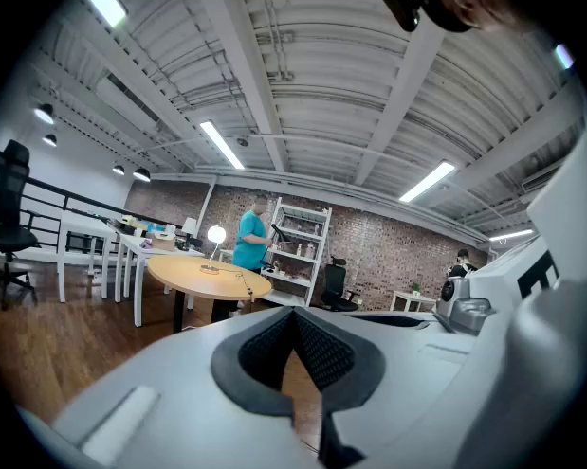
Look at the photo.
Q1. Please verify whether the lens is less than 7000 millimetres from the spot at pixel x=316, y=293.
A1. yes

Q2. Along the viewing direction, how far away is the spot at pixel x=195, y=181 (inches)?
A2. 147.7 inches

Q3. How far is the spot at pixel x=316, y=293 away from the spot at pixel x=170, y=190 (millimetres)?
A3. 5500 millimetres

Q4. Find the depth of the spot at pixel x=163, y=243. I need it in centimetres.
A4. 105.7 centimetres

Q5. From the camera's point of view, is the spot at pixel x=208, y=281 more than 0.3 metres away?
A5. yes

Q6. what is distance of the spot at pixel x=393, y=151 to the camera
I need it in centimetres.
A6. 187.5 centimetres

